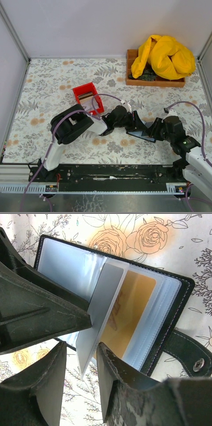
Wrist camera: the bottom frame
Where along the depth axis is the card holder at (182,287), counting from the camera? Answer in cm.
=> 15.0 cm, roughly.
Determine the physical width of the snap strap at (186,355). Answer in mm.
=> Around 23 mm across.
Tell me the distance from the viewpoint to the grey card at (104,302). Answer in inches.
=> Estimated at 6.3 in.
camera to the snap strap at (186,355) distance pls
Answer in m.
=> Looks like 0.154 m.
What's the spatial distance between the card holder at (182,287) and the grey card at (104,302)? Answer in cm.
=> Roughly 6.2 cm in a straight line.
